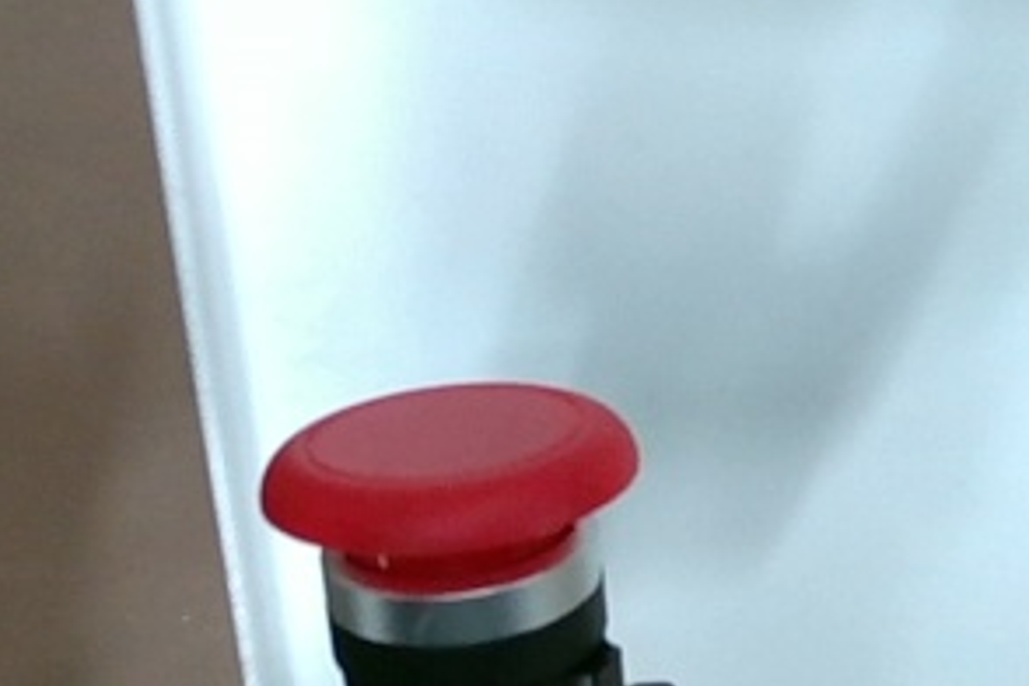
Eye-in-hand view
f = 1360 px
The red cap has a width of 4 cm.
